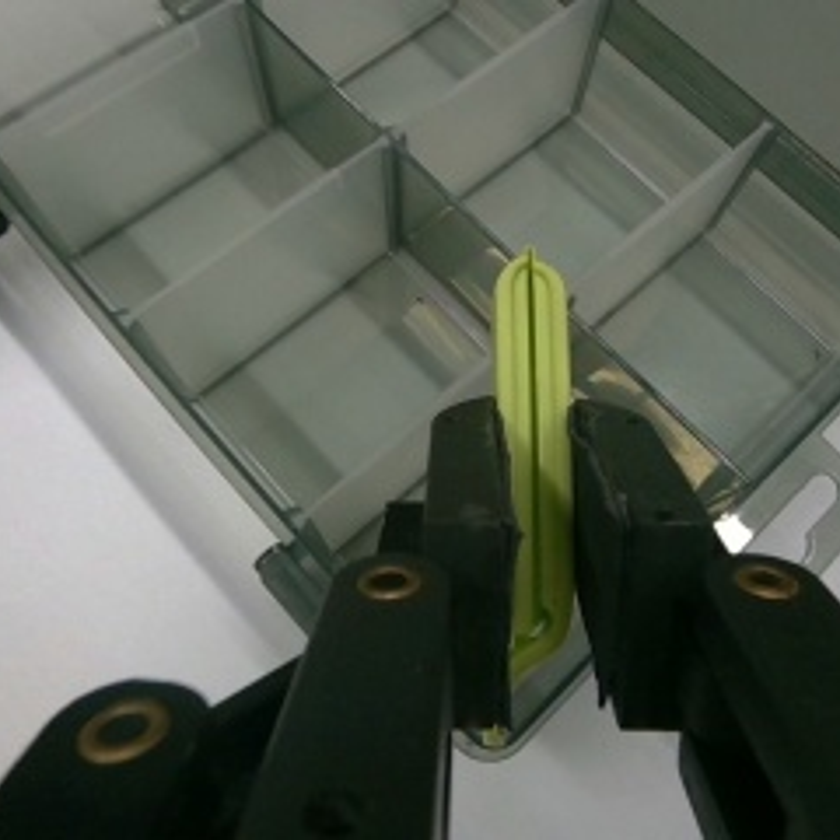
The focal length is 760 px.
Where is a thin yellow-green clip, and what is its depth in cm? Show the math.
Position in the image: (530, 337)
Edge pixels: (529, 250), (537, 663)
Apparent span = √((537 - 529)² + (663 - 250)²) = 413 px
True span ≈ 4.9 cm
Depth = focal length · true span / apparent span = 760 · 4.9 / 413 = 9.0 cm
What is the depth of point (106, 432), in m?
0.170
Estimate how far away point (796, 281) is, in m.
0.194
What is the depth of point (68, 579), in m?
0.160
